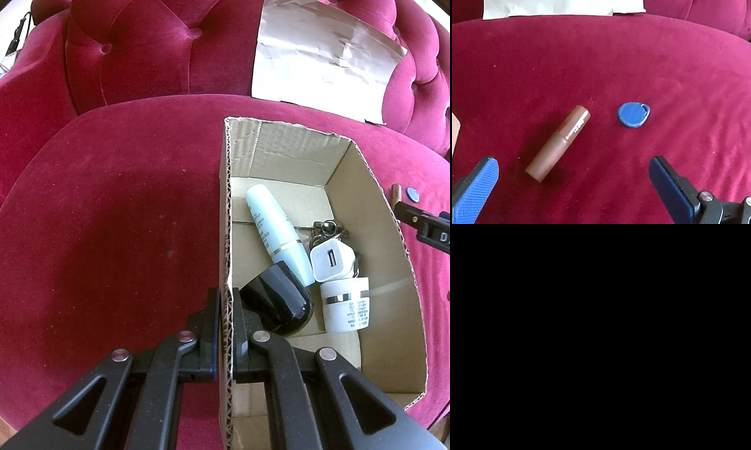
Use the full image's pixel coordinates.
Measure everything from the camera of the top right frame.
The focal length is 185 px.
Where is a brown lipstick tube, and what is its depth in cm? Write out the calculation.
Pixel: (560, 145)
Opposite edges: (550, 136), (566, 149)
Size in the image = sqrt((566 - 550)**2 + (149 - 136)**2) = 21 px
Actual size ~ 1.6 cm
Depth = focal length * actual size / size in the image = 185 * 1.6 / 21 = 14.1 cm
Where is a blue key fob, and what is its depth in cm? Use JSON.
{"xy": [634, 115], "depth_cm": 17.0}
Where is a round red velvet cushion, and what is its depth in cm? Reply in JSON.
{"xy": [668, 76], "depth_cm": 20.4}
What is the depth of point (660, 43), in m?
0.24
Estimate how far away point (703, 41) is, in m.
0.26
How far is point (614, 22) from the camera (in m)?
0.27
